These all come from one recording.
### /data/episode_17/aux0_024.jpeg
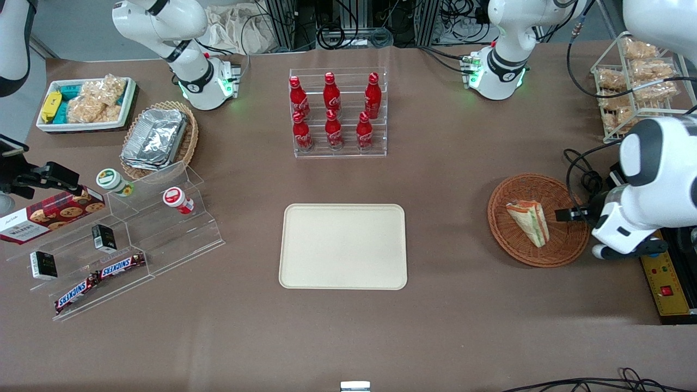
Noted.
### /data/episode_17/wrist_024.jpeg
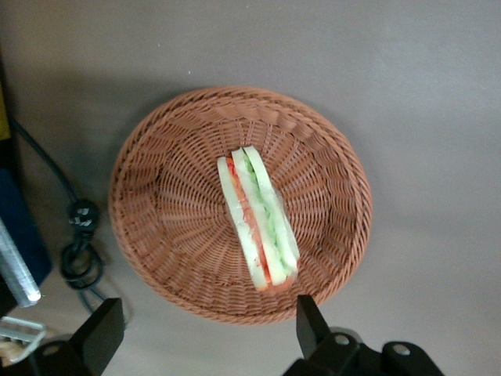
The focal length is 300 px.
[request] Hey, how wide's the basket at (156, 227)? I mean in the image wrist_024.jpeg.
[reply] Somewhere near 28.7 centimetres.
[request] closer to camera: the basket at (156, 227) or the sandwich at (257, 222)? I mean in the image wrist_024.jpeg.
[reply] The sandwich is closer.
